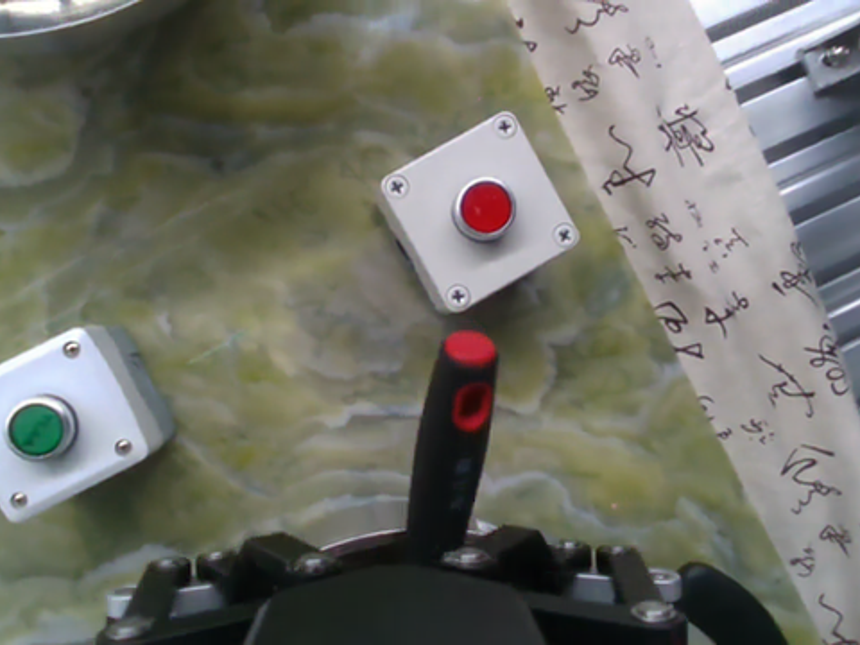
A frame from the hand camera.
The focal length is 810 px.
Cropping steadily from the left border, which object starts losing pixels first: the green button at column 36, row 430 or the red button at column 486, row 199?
the green button
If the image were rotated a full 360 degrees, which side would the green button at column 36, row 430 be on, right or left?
left
